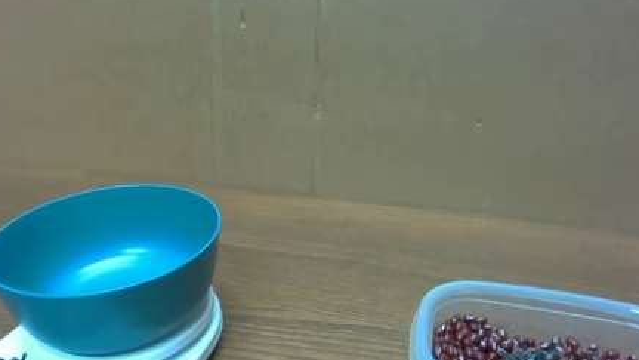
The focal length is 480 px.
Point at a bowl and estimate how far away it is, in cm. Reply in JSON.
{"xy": [99, 262], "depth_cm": 42.0}
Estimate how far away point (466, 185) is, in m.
0.586
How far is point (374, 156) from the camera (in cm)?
61.3
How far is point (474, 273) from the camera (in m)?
0.474
